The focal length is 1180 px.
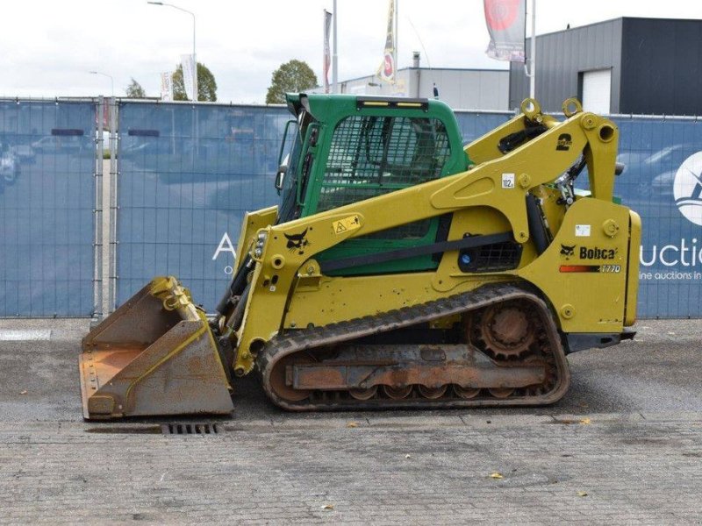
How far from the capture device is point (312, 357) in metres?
9.15

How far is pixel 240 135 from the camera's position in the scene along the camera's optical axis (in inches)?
511

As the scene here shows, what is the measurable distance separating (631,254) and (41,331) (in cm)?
627

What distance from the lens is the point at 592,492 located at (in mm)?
6992

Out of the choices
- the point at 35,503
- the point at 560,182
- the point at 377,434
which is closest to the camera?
the point at 35,503

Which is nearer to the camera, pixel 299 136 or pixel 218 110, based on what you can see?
pixel 299 136

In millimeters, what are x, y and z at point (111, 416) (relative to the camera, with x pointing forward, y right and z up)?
(8500, -1724, -1110)

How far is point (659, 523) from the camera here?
6.41 meters

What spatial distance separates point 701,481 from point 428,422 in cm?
228

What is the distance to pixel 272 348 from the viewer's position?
29.1 ft

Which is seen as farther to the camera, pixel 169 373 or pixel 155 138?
pixel 155 138

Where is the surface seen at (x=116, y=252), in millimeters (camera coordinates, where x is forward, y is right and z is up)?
(12820, -2553, 119)

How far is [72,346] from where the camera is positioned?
11.7 m

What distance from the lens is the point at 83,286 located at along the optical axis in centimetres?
1288

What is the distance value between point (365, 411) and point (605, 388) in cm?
233

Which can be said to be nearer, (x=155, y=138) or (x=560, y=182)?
(x=560, y=182)

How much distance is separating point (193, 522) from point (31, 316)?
7157 mm

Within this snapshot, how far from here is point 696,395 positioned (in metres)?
10.1

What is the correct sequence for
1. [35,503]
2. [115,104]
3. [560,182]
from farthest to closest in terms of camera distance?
[115,104], [560,182], [35,503]

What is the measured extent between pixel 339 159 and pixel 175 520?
3.84 m

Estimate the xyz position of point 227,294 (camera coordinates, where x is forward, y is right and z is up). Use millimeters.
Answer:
(10102, -1056, -274)

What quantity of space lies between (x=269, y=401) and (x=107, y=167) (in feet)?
15.4

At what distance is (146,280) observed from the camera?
42.3 feet
